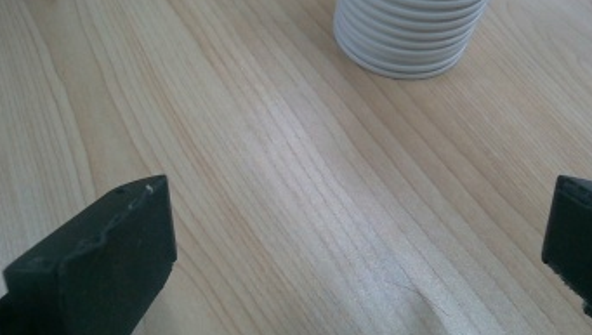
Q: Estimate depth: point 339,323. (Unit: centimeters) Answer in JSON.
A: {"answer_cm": 13.1}
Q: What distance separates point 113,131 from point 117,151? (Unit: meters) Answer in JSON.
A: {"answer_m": 0.012}
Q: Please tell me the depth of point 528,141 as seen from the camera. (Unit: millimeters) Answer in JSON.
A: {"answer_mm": 168}
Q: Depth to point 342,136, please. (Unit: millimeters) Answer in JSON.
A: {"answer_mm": 171}
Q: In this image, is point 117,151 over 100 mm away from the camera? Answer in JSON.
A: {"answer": true}
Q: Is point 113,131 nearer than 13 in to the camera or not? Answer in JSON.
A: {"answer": true}
